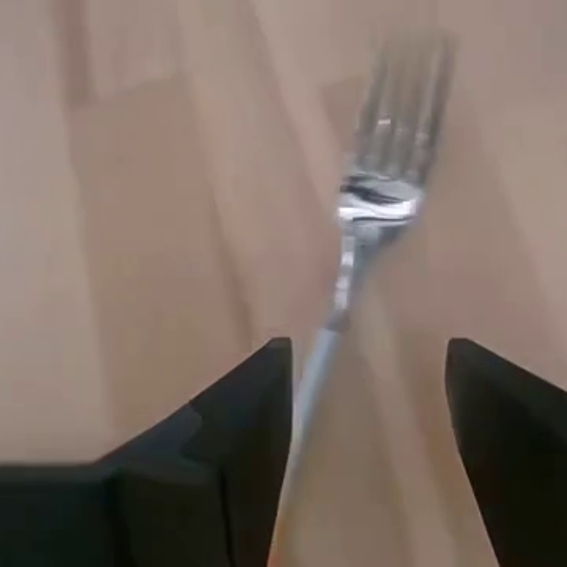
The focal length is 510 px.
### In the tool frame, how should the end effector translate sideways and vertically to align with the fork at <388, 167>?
right: 0.3 inches and up: 1.3 inches

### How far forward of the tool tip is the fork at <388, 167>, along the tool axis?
2.6 inches

